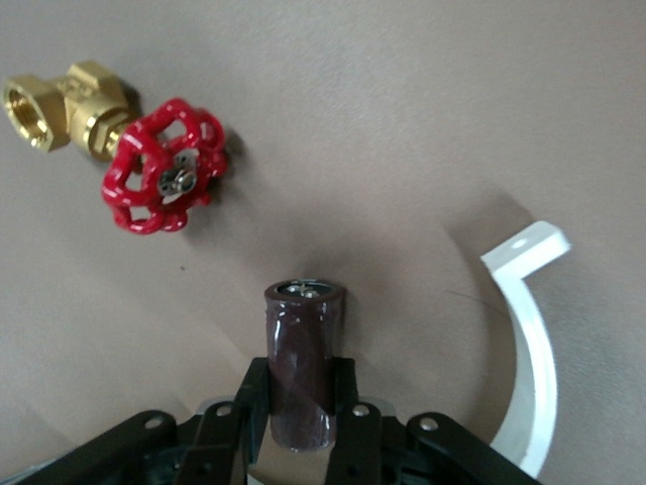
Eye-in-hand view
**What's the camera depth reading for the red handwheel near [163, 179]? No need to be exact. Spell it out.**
five inches

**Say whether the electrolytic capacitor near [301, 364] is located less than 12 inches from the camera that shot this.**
yes

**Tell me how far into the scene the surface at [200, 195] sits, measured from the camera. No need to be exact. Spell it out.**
six inches

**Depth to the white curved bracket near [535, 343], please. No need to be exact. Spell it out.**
five inches

